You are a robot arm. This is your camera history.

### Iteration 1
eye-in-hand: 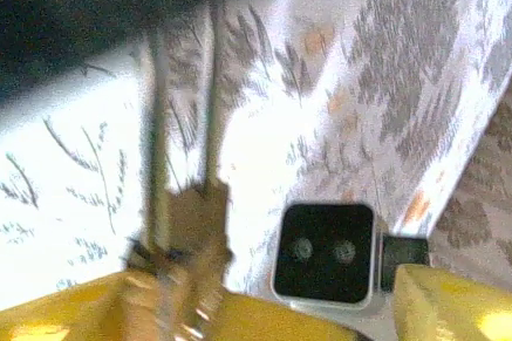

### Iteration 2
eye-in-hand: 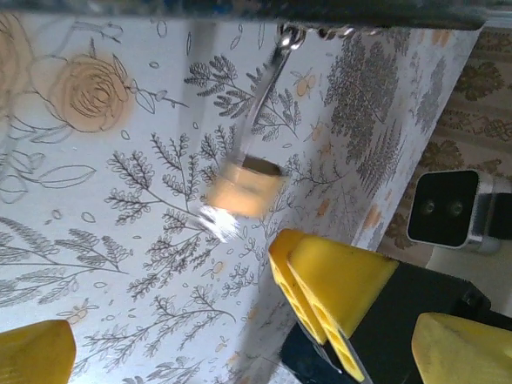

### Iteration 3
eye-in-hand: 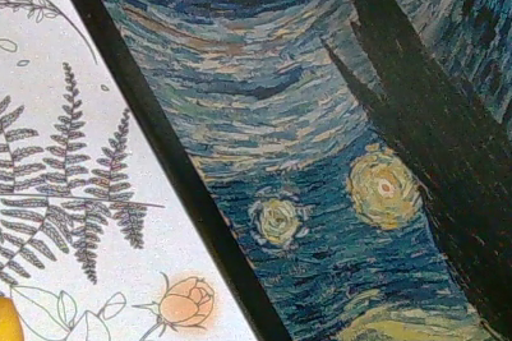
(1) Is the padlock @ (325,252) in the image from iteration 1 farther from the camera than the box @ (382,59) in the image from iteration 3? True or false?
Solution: true
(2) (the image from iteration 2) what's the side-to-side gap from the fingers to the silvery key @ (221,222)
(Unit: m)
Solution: left 0.012 m
